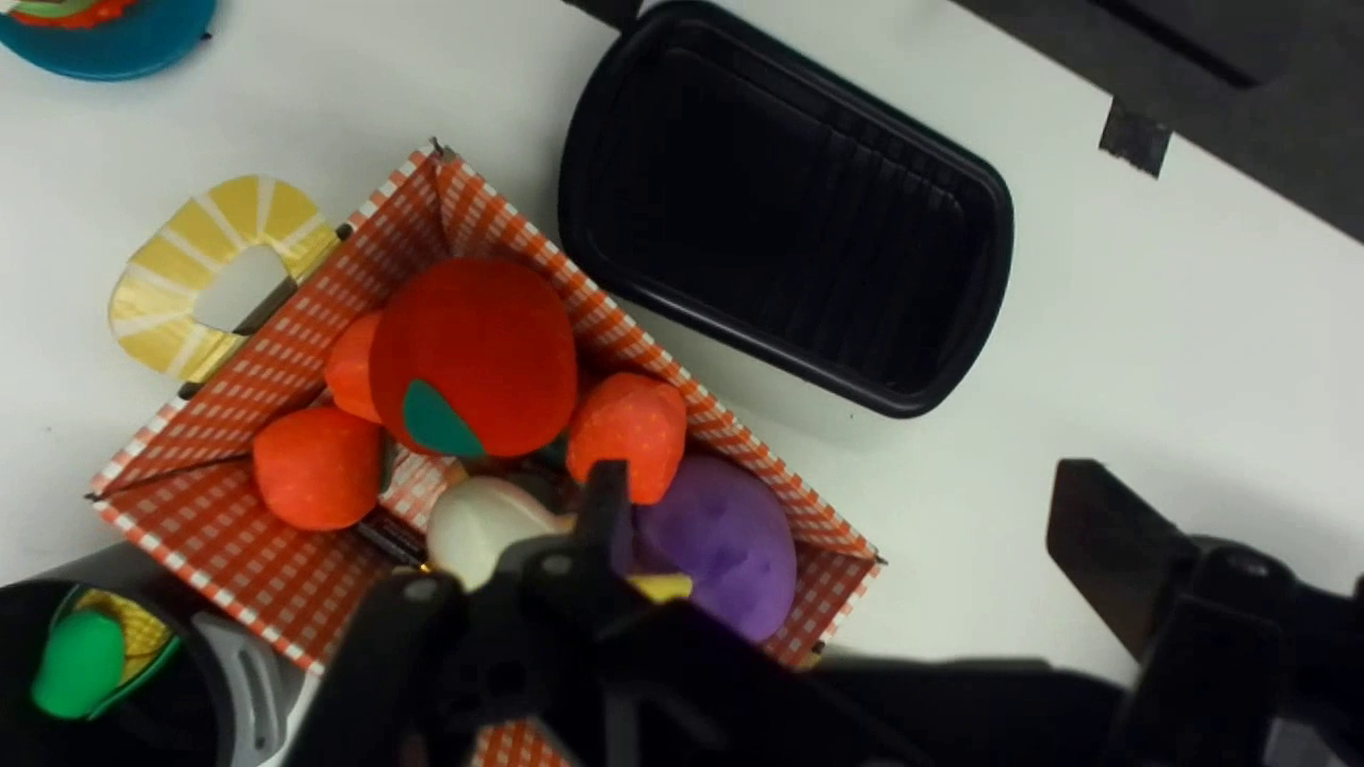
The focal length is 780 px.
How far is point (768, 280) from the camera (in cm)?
43.3
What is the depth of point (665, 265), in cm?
41.7
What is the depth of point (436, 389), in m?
0.270
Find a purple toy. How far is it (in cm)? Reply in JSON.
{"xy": [735, 553], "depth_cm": 32.1}
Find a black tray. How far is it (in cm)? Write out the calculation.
Location: (790, 213)
Endpoints: (575, 108), (1001, 304)
Span in the image = √((1001 - 575)² + (304 - 108)²) = 469 px
True span ≈ 25.6 cm
Distance = focal length × true span / span in the image = 780 × 25.6 / 469 = 42.6 cm
